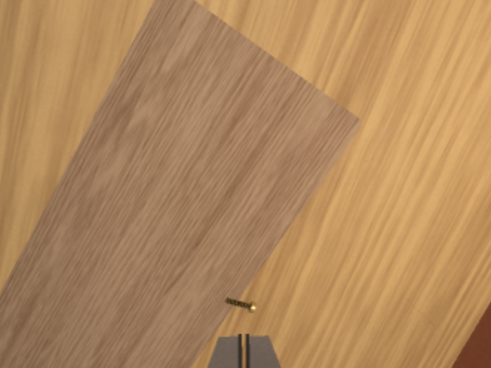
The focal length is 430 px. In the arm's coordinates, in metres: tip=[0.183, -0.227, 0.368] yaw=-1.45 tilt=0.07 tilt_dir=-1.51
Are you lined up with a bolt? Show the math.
Bolt: at (248, 306)
Spot straight below the gripper: (220, 149)
Offset right in the image ≈ 0.022 m
Offset up in the image ≈ -0.158 m
Image right, in the arm's axes = (cos(yaw), sin(yaw)) = (cos(-1.45), sin(-1.45)) = (0.121, -0.993)
Image up, in the arm's axes = (-sin(yaw), cos(yaw)) = (0.993, 0.121)
Move = offset right × image right + offset up × image up = 0.022 × (0.121, -0.993) + (-0.158) × (0.993, 0.121) = (-0.154, -0.041) m
Goal = tip + move = (0.183, -0.227) + (-0.154, -0.041) = (0.029, -0.268) m
Length of the move = √((-0.154)² + (-0.041)²) = 0.159 m
Lined up (within 0.02 m)? 0.159 ≥ 0.02, so no
